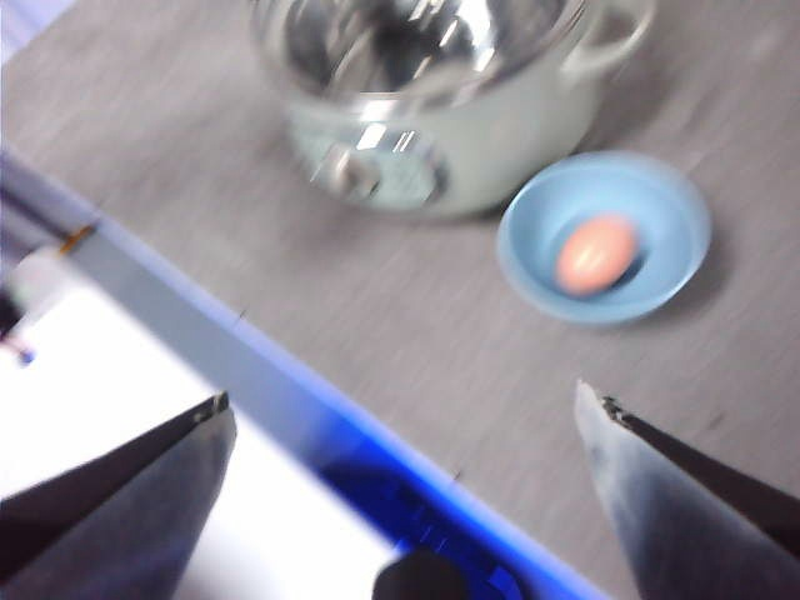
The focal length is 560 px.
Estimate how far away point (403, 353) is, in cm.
41.1
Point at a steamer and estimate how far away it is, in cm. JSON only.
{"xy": [501, 125], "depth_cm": 35.0}
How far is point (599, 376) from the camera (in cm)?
37.0
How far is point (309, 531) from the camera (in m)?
0.38
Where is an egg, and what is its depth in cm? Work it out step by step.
Position in the image: (595, 255)
Opposite edges: (565, 290), (628, 220)
Size in pixels = √((628 - 565)² + (290 - 220)²) = 94 px
Physical size ≈ 6.0 cm
Distance from the camera = focal length · physical size / size in pixels = 560 · 6.0 / 94 = 35.7 cm
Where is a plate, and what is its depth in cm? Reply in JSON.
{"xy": [664, 206], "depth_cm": 36.9}
